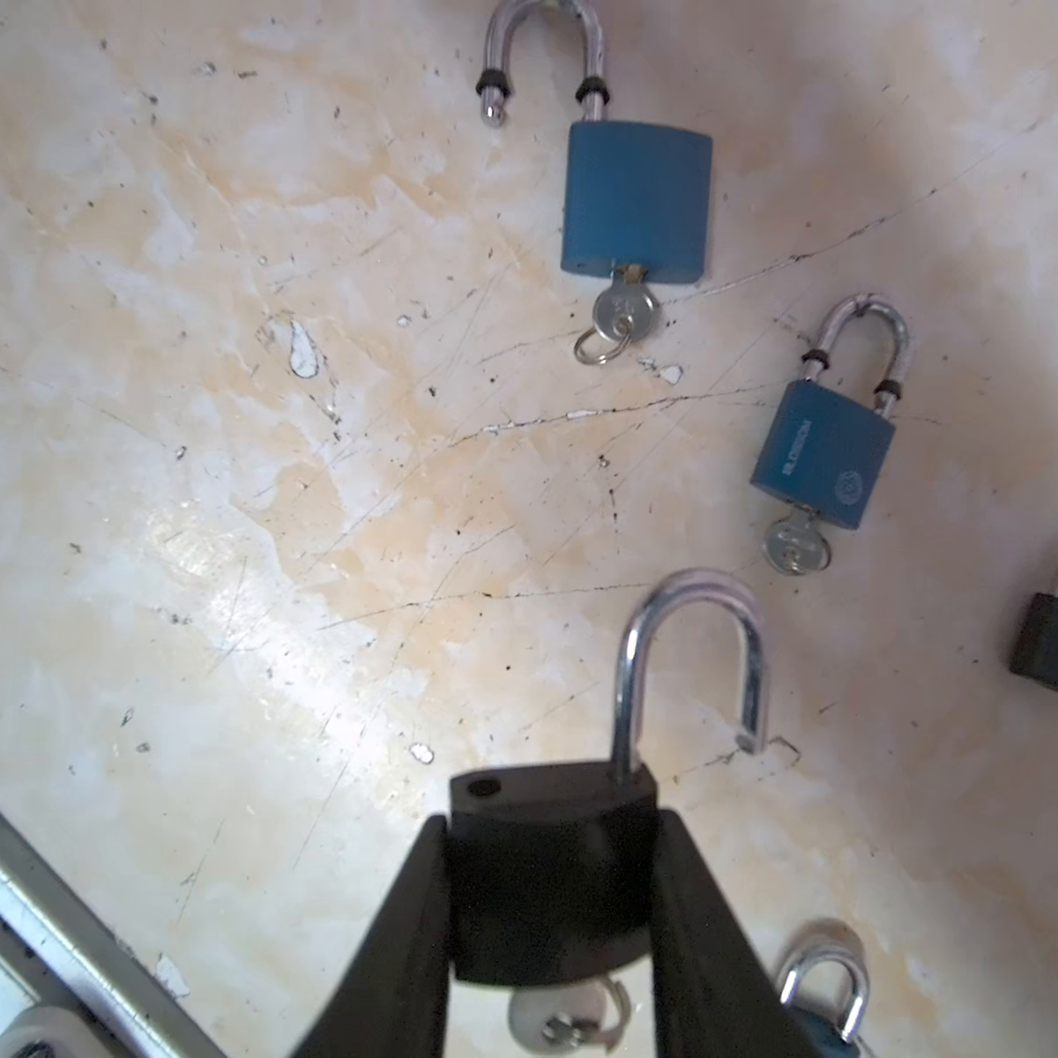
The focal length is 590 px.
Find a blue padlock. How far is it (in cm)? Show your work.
Position in the image: (825, 446)
Edges: (779, 569), (882, 301)
Size in the image = √((882 - 779)² + (569 - 301)²) = 287 px
Physical size ≈ 9.1 cm
Depth = focal length × physical size / size in the image = 590 × 9.1 / 287 = 18.7 cm
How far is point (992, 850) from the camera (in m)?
0.214
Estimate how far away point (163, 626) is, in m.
0.184
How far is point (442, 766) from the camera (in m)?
0.194
